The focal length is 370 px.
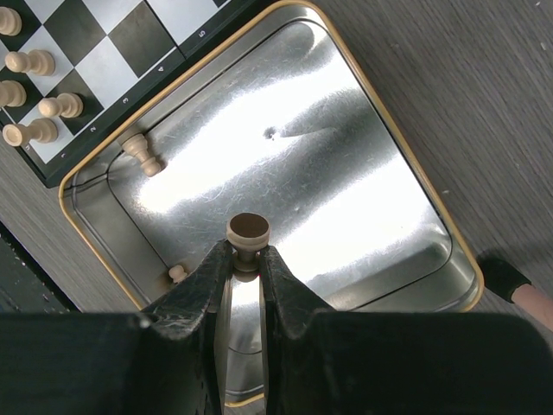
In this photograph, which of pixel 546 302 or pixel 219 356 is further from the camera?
pixel 546 302

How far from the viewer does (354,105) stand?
0.752ft

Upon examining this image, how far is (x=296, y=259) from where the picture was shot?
0.264 metres

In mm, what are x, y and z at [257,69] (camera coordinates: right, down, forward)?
(-12, -85, 230)

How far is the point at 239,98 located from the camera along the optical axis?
236 millimetres

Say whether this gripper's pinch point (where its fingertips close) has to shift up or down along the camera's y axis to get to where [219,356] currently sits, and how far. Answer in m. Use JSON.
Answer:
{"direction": "down", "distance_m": 0.017}

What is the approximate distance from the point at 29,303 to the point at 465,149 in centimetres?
36.4

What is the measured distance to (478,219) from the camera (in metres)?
0.243

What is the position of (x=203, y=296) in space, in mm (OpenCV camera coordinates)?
(-18, 21, 90)

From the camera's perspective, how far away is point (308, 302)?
8.7 centimetres

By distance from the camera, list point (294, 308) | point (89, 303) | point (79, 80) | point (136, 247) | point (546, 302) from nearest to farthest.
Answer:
point (294, 308), point (546, 302), point (79, 80), point (136, 247), point (89, 303)

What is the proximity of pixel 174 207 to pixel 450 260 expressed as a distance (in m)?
0.190

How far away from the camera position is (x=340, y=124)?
23.3 cm

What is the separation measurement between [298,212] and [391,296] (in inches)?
3.38

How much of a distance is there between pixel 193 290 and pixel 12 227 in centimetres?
28.4

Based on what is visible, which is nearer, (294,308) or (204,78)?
(294,308)

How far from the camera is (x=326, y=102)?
231 mm

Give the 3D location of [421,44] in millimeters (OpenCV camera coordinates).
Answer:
(82, -93, 218)

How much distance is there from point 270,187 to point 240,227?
11.6 centimetres

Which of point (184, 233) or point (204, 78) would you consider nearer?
point (204, 78)

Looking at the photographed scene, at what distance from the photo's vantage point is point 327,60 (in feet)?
0.735

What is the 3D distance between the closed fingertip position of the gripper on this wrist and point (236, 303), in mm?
145

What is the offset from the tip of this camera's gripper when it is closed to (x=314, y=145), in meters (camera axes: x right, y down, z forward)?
(0.036, -0.056, 0.090)

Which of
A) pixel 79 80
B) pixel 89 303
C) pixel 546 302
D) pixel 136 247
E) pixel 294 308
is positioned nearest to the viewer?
pixel 294 308

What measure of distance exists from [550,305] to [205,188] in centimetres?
21.3

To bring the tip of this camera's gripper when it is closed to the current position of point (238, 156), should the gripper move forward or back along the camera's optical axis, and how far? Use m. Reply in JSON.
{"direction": "forward", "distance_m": 0.098}

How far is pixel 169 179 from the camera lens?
0.847 feet
